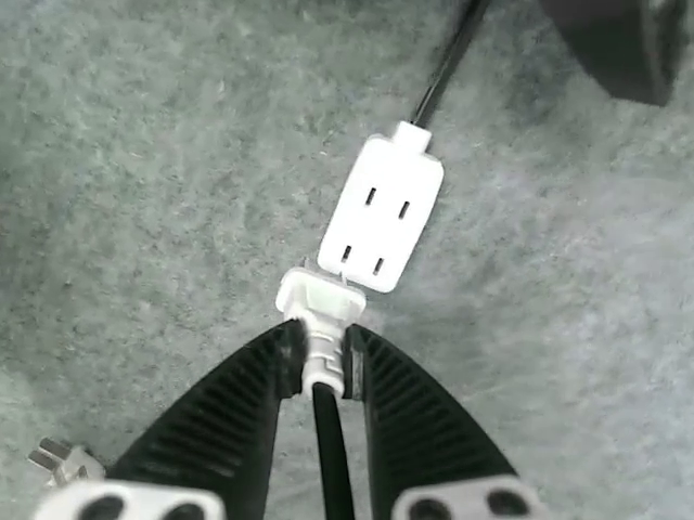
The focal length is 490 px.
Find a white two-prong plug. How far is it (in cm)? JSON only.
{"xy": [317, 298], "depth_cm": 14.3}
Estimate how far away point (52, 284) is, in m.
0.21
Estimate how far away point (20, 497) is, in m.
0.28
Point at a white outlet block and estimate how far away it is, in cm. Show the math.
Pixel: (382, 222)
Edges: (344, 187), (427, 221)
Size in the image = √((427 − 344)² + (221 − 187)²) = 90 px
Real size ≈ 3.0 cm
Depth = focal length × real size ÷ size in the image = 490 × 3.0 ÷ 90 = 16.3 cm
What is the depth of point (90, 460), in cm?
25.3
